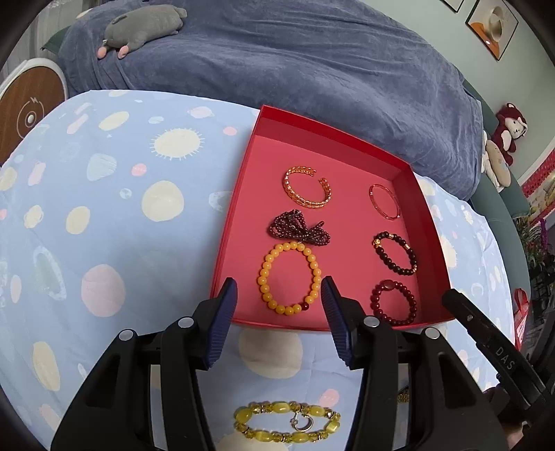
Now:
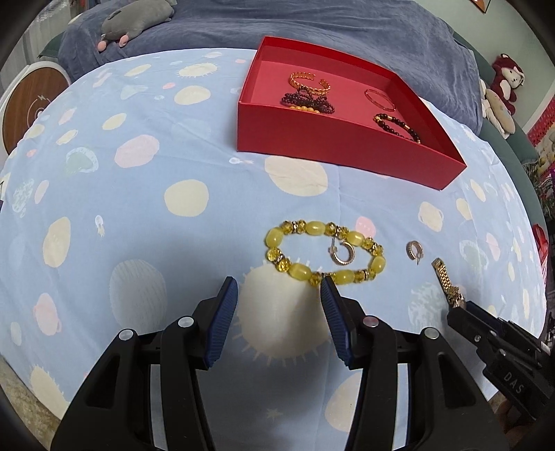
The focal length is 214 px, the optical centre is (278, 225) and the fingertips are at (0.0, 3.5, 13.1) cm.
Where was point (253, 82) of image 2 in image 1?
[238, 189]
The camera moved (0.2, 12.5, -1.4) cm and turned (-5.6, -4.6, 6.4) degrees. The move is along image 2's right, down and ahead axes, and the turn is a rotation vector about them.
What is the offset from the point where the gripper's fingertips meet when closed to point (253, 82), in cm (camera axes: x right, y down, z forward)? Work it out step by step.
Match in image 1: (238, 189)
Lens distortion: too large to triangulate
Depth by eye ≈ 20.3 cm
Right of the camera ≈ -2.8 cm
Down from the camera ≈ -16.3 cm
Offset = (right, down, depth) − fingertips = (-2.8, -16.3, 20.3) − (0.0, 3.5, 13.1) = (-2.8, -19.8, 7.2) cm
Between the fingers? no
